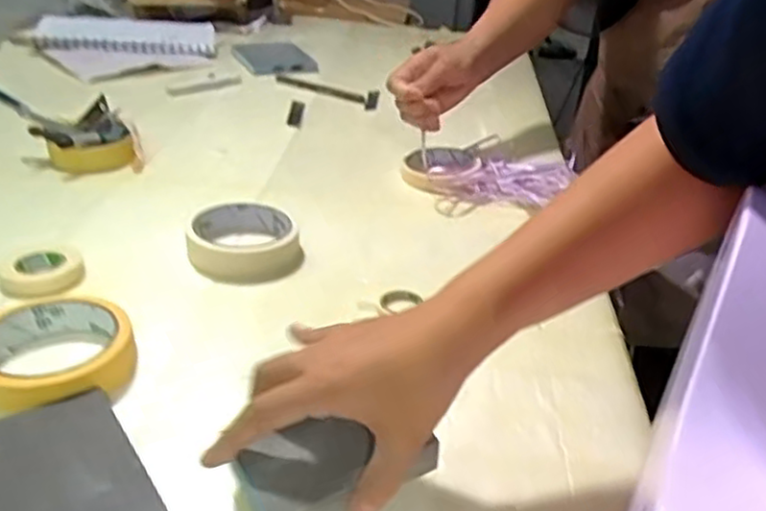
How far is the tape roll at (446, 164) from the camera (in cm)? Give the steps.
Edges: (401, 166), (472, 166)
Actual size ≈ 8.0 cm
Apparent size = 472 − 401 = 71 px
Focal length ≈ 700 px
Distance from the camera = focal length × actual size ÷ apparent size = 700 × 8.0 ÷ 71 = 78.9 cm
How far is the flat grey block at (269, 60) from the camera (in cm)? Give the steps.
Edges: (237, 60), (311, 56)
Actual size ≈ 11.0 cm
Apparent size = √((311 − 237)² + (60 − 56)²) = 74 px
Distance from the camera = focal length × actual size ÷ apparent size = 700 × 11.0 ÷ 74 = 104.1 cm
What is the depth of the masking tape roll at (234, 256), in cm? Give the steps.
Edges: (186, 244), (301, 245)
Actual size ≈ 9.7 cm
Apparent size = √((301 − 186)² + (245 − 244)²) = 115 px
Distance from the camera = focal length × actual size ÷ apparent size = 700 × 9.7 ÷ 115 = 59.0 cm
